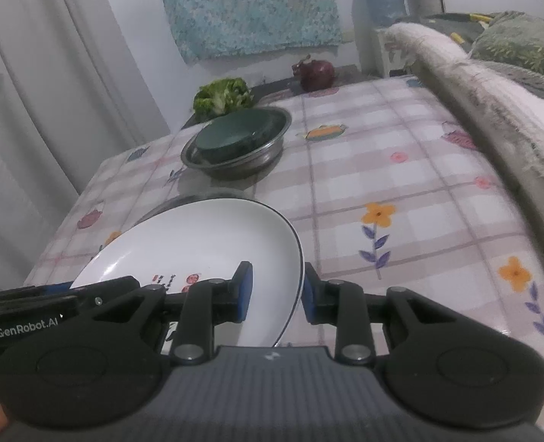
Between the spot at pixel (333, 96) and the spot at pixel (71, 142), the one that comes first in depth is the spot at pixel (333, 96).
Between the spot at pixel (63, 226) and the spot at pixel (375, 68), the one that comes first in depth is the spot at pixel (63, 226).
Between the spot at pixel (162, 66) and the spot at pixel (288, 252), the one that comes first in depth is the spot at pixel (288, 252).
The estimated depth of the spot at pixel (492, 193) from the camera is twenty-four centimetres.
